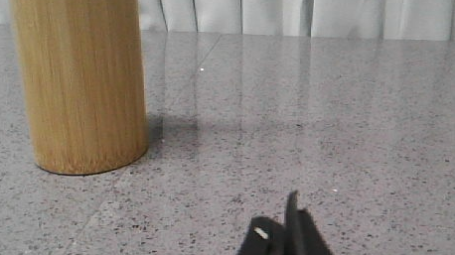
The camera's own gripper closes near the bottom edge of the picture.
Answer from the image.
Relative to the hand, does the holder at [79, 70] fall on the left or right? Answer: left
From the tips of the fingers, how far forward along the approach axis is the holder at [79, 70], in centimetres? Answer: 20.5 centimetres
